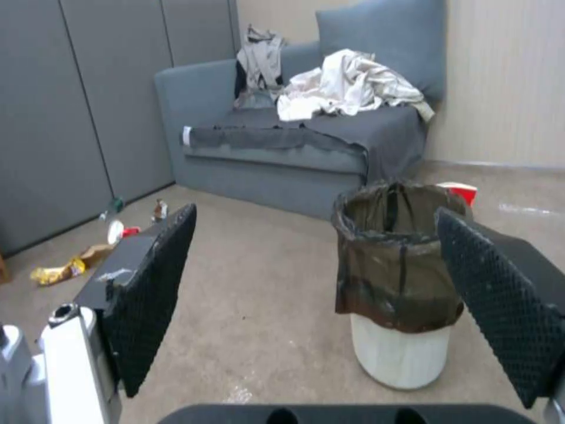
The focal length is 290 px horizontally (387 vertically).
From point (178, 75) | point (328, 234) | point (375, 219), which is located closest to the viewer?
point (375, 219)

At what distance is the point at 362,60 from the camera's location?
1.32 meters

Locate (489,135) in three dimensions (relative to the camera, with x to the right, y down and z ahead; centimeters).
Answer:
(99.7, -28.8, 137.5)

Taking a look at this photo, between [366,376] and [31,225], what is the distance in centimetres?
174.1

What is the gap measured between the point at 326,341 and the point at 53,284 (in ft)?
3.56

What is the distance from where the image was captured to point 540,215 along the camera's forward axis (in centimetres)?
98.4

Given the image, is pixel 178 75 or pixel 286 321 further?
pixel 178 75

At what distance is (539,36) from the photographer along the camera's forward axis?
1184 mm

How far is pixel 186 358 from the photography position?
0.70 metres

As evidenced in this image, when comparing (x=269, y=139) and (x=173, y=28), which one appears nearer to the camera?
(x=269, y=139)

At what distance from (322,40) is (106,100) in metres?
1.26

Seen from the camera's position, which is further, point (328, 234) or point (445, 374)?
point (328, 234)

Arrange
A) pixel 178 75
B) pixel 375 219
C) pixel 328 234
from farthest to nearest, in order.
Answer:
pixel 178 75 → pixel 328 234 → pixel 375 219

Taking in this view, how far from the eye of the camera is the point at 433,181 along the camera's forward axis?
4.472 feet

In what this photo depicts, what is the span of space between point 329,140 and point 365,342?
62.8 cm

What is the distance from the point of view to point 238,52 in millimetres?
2190

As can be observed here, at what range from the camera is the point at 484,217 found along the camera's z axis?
103.9 cm

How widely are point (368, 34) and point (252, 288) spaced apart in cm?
112.8

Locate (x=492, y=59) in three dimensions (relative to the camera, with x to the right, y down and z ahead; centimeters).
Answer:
(95.0, -53.0, 129.5)

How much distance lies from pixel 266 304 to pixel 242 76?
1522 mm

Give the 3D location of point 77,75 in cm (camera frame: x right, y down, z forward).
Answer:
(-109.5, -56.3, 153.0)

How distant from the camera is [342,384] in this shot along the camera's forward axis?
58.1cm

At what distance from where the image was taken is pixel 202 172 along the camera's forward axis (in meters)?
1.72
